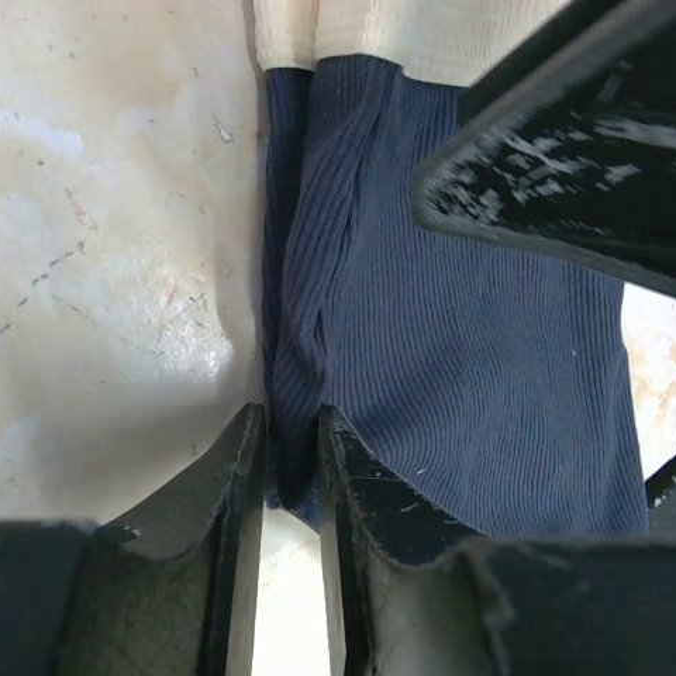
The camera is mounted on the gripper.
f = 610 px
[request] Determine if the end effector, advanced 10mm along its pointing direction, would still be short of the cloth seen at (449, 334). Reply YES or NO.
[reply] YES
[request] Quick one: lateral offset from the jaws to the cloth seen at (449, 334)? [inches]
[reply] 1.8in to the right
